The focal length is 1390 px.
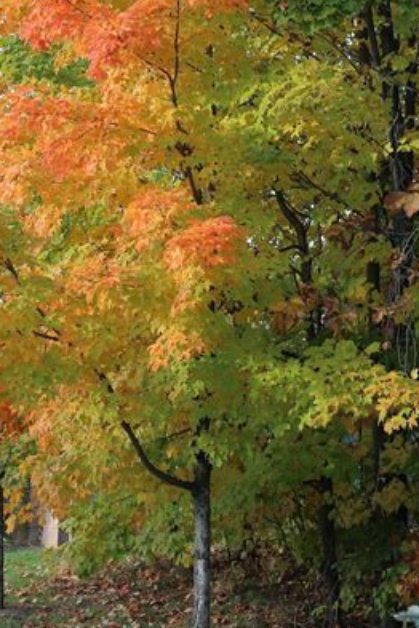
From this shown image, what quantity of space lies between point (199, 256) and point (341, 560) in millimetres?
4660

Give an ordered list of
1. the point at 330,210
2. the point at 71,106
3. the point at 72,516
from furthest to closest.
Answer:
the point at 72,516
the point at 330,210
the point at 71,106

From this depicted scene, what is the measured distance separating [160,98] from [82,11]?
2.65 ft

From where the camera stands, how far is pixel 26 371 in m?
9.78

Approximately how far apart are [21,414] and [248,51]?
11.6 ft

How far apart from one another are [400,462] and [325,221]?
205 cm

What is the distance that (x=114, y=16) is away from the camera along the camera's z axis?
948 centimetres

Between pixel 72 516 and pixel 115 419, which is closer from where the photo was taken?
pixel 115 419

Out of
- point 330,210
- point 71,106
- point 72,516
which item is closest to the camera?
point 71,106

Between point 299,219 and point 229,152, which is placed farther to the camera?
point 299,219

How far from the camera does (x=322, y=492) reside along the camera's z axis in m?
12.6

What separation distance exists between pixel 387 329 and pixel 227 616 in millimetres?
4540

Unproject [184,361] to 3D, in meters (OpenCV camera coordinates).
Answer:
(-0.17, 0.33, 9.60)

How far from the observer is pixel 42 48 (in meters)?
9.87

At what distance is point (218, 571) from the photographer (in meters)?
15.9

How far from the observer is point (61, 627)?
14.3 meters

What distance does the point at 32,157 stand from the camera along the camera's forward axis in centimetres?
976

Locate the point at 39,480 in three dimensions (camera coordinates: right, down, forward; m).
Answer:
(-1.60, 1.56, 13.04)

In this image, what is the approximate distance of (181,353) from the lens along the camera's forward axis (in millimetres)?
8966

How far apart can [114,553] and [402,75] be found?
5519 millimetres

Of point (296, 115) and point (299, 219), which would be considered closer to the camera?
point (296, 115)

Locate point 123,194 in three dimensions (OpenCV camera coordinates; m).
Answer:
(-0.61, -0.86, 9.91)

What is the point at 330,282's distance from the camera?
37.4 feet
